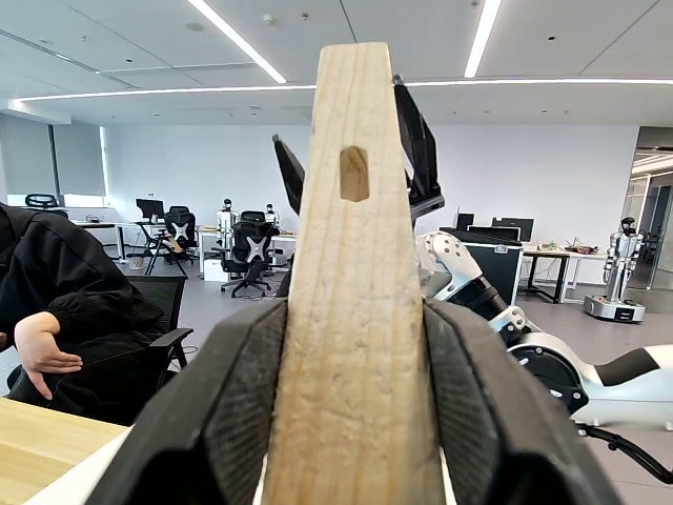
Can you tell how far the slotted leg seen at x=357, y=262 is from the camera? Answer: 9.9 cm
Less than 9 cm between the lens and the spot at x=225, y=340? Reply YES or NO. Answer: YES
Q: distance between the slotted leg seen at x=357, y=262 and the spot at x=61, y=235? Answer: 108.5 cm
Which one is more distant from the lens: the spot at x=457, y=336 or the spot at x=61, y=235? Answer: The spot at x=61, y=235
